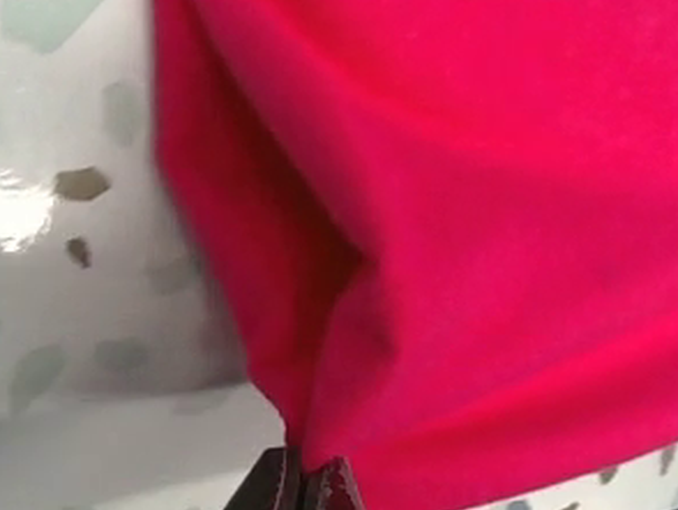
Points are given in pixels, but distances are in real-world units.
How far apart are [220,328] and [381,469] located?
46 millimetres

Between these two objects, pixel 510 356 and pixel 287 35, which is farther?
pixel 510 356

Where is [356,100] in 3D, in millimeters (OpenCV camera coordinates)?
(3, -29, 175)

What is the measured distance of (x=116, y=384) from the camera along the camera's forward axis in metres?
0.176

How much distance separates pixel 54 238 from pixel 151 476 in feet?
0.187

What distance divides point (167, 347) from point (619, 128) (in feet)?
0.429

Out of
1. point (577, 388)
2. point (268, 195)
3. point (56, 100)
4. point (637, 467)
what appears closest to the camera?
point (56, 100)

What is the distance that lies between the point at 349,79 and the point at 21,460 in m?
0.095

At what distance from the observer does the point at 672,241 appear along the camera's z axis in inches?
9.69

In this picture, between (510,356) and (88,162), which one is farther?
(510,356)

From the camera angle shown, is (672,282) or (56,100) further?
(672,282)

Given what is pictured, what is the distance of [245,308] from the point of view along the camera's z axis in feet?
0.588

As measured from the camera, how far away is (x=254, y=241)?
6.93 inches

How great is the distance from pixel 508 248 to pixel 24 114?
108 millimetres

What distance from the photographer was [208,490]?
0.197 meters

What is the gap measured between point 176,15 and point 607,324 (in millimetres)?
132

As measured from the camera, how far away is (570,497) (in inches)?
11.72

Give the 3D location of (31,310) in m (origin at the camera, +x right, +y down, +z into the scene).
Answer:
(-0.055, 0.010, 0.161)

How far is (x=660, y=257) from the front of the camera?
9.57 inches

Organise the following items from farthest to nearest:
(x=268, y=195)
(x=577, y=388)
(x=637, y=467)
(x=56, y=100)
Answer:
(x=637, y=467), (x=577, y=388), (x=268, y=195), (x=56, y=100)

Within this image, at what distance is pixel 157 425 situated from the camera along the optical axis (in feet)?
0.604

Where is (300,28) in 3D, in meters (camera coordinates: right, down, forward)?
(-0.007, -0.042, 0.172)

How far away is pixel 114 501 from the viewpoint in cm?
18.2
